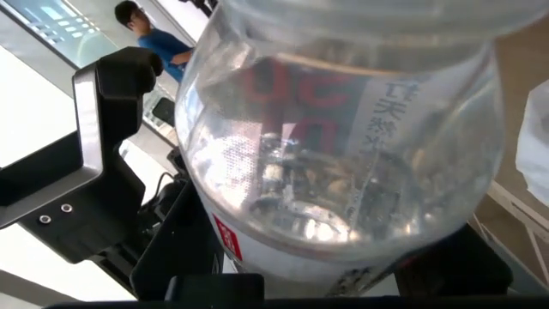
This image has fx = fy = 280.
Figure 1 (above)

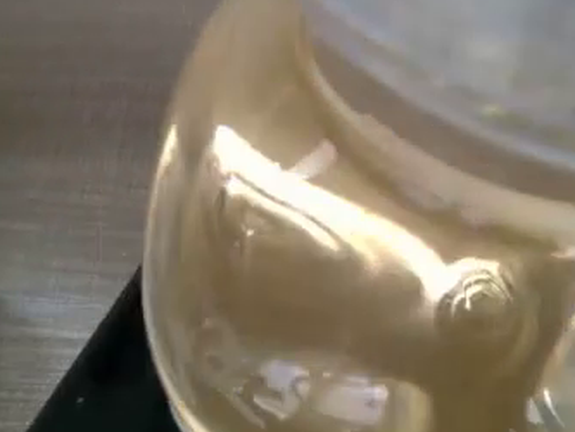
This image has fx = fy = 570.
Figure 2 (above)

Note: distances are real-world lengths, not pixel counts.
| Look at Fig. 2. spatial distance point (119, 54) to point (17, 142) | 58 millimetres. |
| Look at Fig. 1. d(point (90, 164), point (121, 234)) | 71 millimetres. |
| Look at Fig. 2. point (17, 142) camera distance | 228 millimetres. |
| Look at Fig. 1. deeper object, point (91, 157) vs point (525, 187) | Point (525, 187). |
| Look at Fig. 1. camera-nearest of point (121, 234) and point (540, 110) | Point (121, 234). |
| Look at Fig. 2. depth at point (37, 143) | 228 millimetres. |
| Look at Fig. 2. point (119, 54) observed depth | 252 millimetres. |
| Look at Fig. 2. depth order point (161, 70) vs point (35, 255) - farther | Point (161, 70). |
